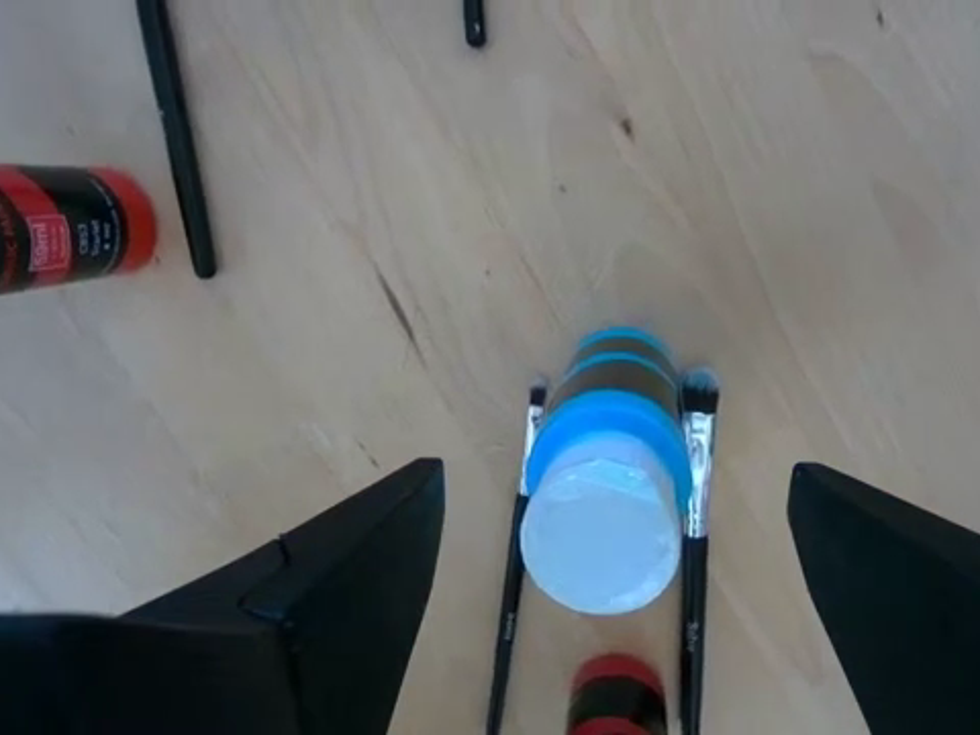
Operator: How far ahead of the fingertips, along the approach axis, is the red bottle at (x=5, y=227)?
Options: 4.5cm | 6.5cm
Robot: 6.5cm
Operator: Do you know how far the fingertips are from the thin dark brush handle at (x=684, y=666)?
Options: 7.8cm | 26.7cm | 4.3cm | 14.5cm
Robot: 14.5cm
Operator: Please say whether the red bottle at (x=5, y=227) lies to the right of the robot's hand.
Options: No | Yes
Robot: No
Operator: Find the gripper-frame vertical offset from the pointing axis to the red bottle at (x=5, y=227).
Options: up: 3.4cm | down: 3.4cm
Robot: up: 3.4cm
